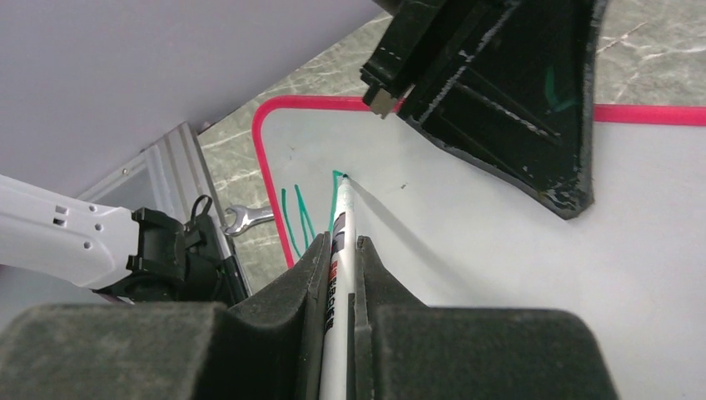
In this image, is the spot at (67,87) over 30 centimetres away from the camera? yes
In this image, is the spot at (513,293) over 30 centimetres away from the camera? no
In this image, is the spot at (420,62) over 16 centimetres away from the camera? no
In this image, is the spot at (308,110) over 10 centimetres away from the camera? yes
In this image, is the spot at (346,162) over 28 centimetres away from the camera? no
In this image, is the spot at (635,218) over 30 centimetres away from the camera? no
